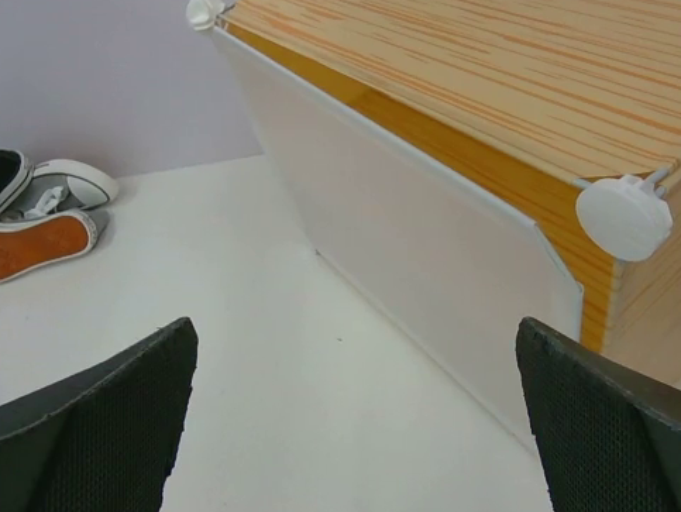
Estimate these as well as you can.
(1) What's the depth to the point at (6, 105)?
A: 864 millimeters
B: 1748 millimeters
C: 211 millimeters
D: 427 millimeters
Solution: A
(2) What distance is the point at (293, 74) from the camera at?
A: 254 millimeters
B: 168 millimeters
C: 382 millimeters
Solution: C
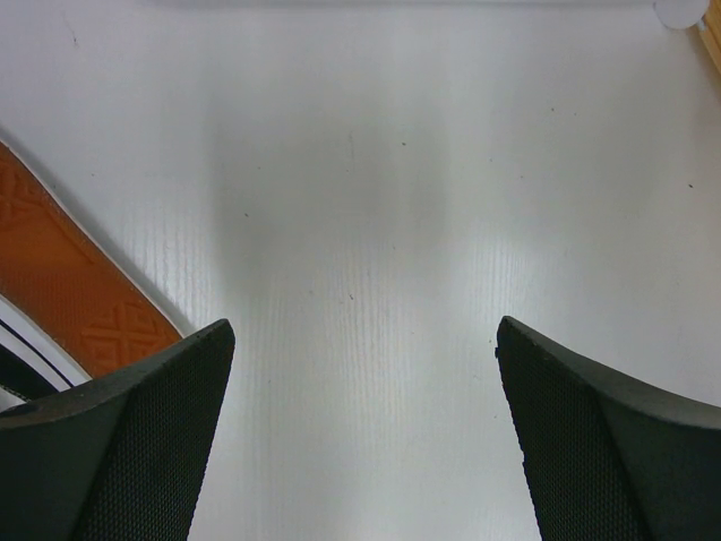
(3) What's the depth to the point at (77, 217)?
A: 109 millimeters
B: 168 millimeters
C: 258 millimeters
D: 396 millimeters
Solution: C
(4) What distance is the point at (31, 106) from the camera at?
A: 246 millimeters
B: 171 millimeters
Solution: A
